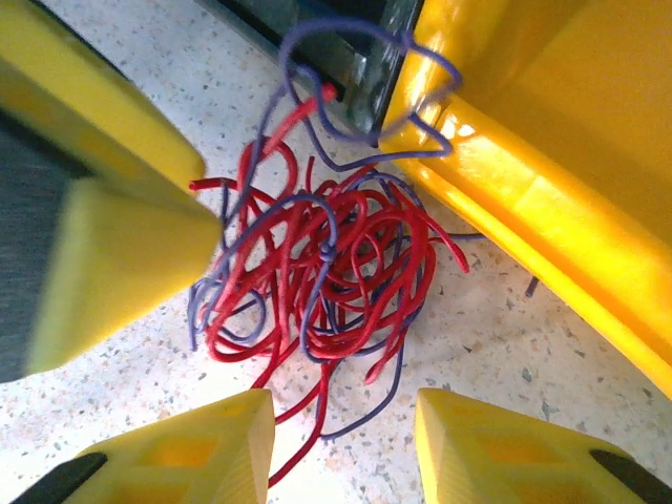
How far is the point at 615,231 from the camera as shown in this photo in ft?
0.301

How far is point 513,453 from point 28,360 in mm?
82

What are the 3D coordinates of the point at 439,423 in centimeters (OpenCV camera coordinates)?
(1.8, 3.0, 7.3)

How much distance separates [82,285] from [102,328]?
0.035 feet

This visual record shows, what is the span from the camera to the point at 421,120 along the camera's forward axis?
0.110 meters

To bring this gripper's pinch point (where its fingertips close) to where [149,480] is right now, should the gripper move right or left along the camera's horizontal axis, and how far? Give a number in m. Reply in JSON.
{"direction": "left", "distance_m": 0.029}

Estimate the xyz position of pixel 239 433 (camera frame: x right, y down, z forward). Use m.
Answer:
(-0.017, 0.030, 0.070)

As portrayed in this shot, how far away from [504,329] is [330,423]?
71mm

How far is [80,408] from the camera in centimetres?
18.5

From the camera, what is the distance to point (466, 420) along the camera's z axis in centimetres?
7.4

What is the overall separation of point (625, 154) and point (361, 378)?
11.5cm

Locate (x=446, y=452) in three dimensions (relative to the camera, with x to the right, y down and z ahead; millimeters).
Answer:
(18, 33, 68)

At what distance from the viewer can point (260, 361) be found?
0.162 meters

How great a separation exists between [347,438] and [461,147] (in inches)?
4.20

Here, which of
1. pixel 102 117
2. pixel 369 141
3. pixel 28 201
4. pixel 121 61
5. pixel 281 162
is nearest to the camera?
pixel 28 201

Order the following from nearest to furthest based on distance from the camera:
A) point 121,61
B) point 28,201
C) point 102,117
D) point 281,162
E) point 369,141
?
point 28,201, point 102,117, point 369,141, point 281,162, point 121,61

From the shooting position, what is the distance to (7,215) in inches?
2.05

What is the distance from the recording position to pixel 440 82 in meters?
0.104

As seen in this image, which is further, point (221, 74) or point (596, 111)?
point (221, 74)

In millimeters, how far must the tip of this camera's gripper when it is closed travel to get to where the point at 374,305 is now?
49

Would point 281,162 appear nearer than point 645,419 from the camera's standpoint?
No

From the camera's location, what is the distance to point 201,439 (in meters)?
0.071

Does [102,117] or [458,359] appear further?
[458,359]

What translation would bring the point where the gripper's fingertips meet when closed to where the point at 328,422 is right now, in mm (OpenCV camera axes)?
(-5, 27, 58)

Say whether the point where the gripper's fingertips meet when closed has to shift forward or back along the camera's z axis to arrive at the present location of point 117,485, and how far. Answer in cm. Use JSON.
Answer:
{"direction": "back", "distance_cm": 3.5}

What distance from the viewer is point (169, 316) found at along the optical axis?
0.178 meters

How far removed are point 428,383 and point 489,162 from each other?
0.078 metres
